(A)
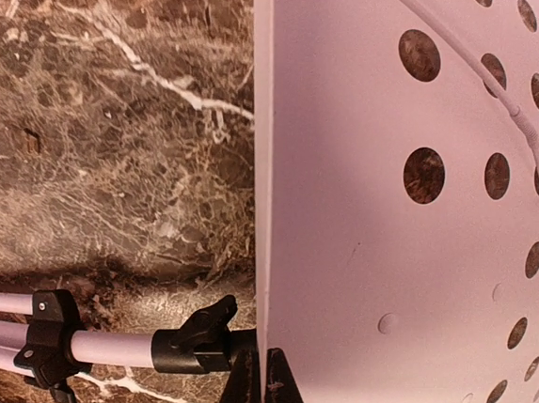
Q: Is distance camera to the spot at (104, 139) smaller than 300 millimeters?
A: Yes
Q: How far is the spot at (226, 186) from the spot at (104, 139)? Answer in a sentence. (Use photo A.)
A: The spot at (226, 186) and the spot at (104, 139) sit about 87 millimeters from each other.
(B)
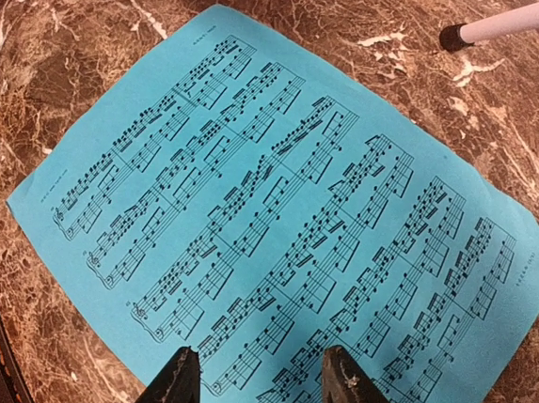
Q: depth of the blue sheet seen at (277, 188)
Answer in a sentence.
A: The blue sheet seen at (277, 188) sits 168 millimeters from the camera.
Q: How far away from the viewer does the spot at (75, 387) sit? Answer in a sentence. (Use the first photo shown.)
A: The depth at the spot at (75, 387) is 204 millimeters.
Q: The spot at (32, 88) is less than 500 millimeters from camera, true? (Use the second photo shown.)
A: Yes
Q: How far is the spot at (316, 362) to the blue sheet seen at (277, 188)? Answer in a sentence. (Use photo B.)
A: The Euclidean distance from the spot at (316, 362) to the blue sheet seen at (277, 188) measures 90 millimeters.
